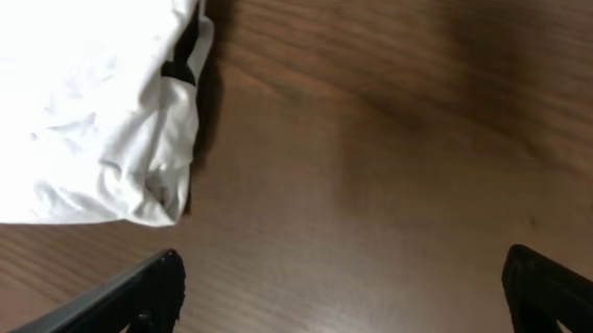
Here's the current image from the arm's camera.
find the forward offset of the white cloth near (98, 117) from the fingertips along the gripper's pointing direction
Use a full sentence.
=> The forward offset of the white cloth near (98, 117) from the gripper's fingertips along the gripper's pointing direction is 9.7 centimetres.
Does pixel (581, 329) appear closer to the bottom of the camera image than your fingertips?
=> Yes.
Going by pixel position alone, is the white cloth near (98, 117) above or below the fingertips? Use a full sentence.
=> The white cloth near (98, 117) appears above the fingertips in the photo.
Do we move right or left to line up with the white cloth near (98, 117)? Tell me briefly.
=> The white cloth near (98, 117) lies to the gripper's left.
